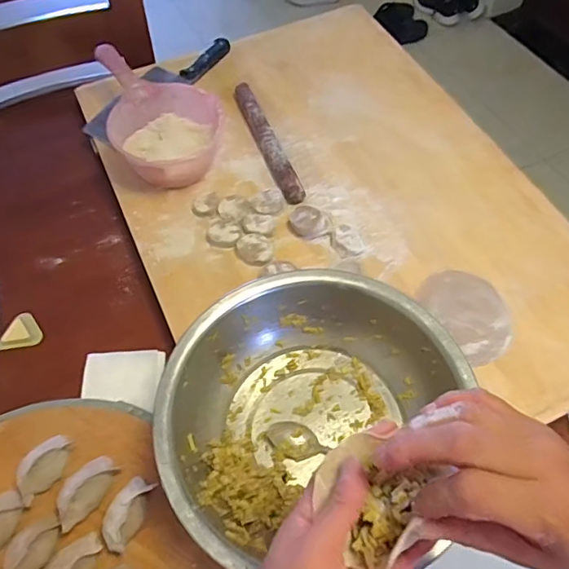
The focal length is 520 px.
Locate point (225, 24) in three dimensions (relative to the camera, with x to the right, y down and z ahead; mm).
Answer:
(-297, -1307, 2606)

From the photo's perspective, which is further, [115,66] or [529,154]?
[529,154]

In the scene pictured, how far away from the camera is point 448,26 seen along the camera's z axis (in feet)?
7.19

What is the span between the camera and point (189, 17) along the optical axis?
258.5 centimetres

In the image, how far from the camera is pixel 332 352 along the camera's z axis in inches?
24.35

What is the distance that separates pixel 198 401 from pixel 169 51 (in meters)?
2.49

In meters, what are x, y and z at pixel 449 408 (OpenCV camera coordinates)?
(0.085, 0.064, 0.266)

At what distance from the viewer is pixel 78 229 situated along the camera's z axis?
765 millimetres

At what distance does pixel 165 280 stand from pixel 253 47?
1.649 ft

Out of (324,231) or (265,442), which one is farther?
(324,231)

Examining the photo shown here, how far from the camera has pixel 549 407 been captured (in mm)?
589

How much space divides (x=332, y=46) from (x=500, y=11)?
1701mm

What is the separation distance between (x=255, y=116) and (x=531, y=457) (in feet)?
2.19

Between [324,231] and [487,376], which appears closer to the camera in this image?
[487,376]

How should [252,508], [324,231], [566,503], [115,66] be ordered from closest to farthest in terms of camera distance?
[566,503] → [252,508] → [324,231] → [115,66]

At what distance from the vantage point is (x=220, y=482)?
0.52 m

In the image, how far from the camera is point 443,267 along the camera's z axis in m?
0.67

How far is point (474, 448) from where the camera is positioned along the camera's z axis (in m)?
0.24

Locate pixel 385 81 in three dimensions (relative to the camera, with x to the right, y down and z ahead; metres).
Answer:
(0.165, -0.333, 0.851)

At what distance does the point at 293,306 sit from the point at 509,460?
368 millimetres

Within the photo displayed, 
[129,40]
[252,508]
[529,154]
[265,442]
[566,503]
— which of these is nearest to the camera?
[566,503]

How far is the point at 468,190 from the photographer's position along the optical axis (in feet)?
2.39

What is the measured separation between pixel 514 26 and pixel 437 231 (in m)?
1.95
